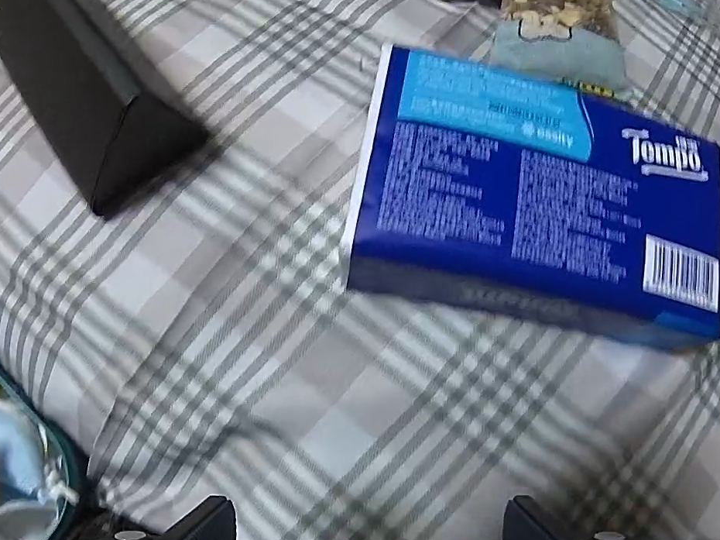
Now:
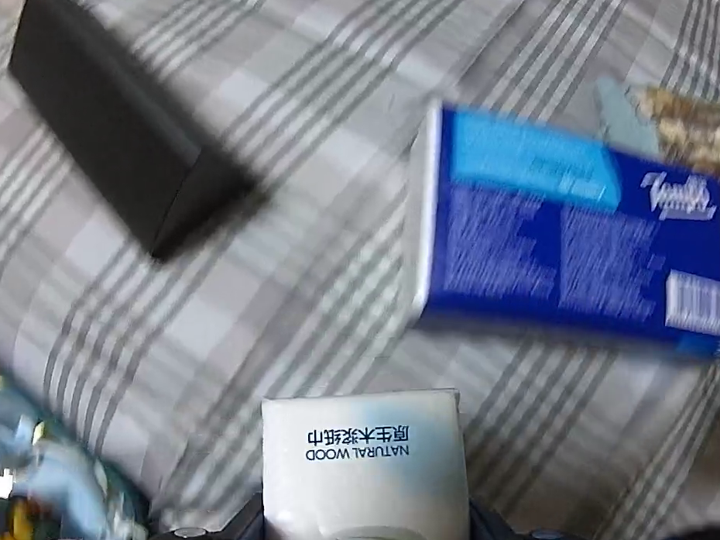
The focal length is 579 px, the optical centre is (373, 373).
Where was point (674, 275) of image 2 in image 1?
[652, 240]
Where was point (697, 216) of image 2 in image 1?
[684, 177]
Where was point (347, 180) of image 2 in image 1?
[303, 137]
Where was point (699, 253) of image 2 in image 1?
[686, 220]
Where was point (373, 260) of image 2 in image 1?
[322, 219]
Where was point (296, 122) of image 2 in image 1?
[259, 79]
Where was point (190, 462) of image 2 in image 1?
[121, 422]
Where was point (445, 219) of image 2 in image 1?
[382, 164]
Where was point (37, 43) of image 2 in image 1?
[11, 0]
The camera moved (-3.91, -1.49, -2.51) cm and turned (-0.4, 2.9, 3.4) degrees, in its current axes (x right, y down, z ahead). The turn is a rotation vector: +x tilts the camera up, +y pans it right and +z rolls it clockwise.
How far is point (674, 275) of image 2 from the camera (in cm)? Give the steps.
Match in image 1: (652, 240)
Lens distortion: too large to triangulate
Depth by eye ≈ 23.0 cm
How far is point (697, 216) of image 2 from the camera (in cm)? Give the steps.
Match in image 1: (684, 177)
Lens distortion: too large to triangulate
Depth by eye ≈ 23.5 cm
